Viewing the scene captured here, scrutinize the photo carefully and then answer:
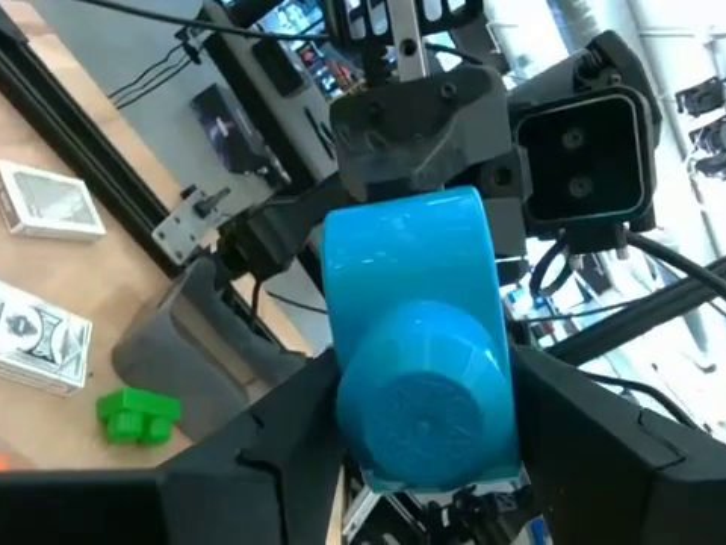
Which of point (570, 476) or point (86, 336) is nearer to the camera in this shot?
point (570, 476)

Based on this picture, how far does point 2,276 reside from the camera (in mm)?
405

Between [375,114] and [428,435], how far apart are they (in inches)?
4.86

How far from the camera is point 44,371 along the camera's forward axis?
376 millimetres

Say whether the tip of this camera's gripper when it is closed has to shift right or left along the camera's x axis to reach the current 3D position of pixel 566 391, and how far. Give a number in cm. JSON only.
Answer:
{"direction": "right", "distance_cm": 2.0}

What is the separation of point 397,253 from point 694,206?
182.73 inches

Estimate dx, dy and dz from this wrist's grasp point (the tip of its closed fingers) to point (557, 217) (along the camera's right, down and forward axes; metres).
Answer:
(0.065, -0.043, 0.087)

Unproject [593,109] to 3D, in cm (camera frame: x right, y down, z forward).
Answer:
(8.8, -6.2, 18.3)

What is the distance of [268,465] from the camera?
0.059 m

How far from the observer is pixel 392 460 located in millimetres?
77

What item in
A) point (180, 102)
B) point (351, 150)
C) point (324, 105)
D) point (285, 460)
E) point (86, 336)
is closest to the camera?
point (285, 460)

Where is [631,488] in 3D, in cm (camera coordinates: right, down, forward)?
(3.4, 2.8, 6.1)

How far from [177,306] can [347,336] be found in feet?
1.707

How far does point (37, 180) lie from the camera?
1.542ft

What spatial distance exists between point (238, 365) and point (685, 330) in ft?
17.405

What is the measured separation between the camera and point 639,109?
0.583ft

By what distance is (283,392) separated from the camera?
0.267 ft

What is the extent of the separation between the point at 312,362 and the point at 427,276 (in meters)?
0.029

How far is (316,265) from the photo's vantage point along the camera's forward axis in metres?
0.973

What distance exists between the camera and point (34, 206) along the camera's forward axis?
0.451 metres

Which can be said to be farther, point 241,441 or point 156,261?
point 156,261

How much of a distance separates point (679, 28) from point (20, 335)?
4.393 metres

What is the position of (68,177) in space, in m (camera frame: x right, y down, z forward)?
(-0.317, -0.102, 0.534)

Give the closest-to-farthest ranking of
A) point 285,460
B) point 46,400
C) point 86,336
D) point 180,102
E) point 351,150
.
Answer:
point 285,460 → point 351,150 → point 46,400 → point 86,336 → point 180,102

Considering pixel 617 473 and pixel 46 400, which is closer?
pixel 617 473

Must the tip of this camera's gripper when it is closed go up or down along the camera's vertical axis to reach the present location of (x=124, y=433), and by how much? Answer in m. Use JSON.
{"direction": "down", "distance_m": 0.114}

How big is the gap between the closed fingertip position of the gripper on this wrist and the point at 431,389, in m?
0.036
